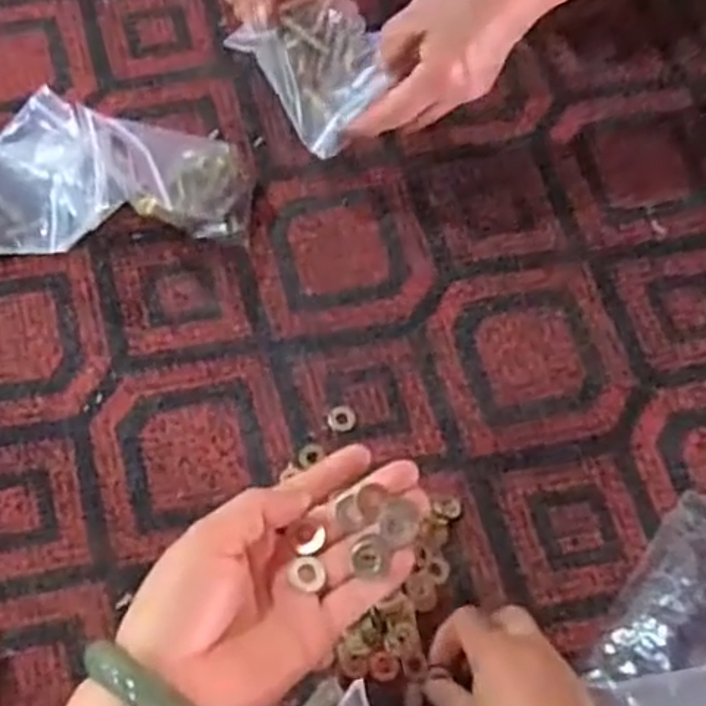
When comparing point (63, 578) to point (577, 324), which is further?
point (577, 324)

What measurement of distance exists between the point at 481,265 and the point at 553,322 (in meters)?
0.063

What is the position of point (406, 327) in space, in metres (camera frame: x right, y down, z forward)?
(0.035, -0.017, 0.593)

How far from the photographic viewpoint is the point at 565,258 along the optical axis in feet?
2.063

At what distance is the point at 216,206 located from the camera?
59.0cm

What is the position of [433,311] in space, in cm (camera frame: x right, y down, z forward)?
(5.3, -2.8, 60.0)

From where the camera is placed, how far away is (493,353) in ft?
1.952

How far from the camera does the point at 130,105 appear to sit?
2.091 feet

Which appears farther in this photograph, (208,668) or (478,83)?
(478,83)

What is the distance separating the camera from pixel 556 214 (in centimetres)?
63.8

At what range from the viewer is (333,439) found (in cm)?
55.7

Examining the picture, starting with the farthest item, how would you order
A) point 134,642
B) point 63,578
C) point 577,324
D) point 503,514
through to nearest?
point 577,324 > point 503,514 > point 63,578 > point 134,642

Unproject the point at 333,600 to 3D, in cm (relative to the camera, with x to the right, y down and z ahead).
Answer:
(-0.9, 10.9, 37.9)

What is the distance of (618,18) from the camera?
28.31 inches

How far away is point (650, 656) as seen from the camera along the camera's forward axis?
0.501m

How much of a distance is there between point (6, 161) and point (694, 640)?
0.511 metres

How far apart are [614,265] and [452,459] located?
188 mm

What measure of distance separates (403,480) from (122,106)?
15.30 inches

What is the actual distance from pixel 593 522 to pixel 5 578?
0.361m

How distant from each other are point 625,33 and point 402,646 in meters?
0.503

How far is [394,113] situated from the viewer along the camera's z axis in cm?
55.9

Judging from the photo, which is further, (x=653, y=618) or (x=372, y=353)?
(x=372, y=353)

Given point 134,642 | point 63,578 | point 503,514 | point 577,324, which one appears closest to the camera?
point 134,642
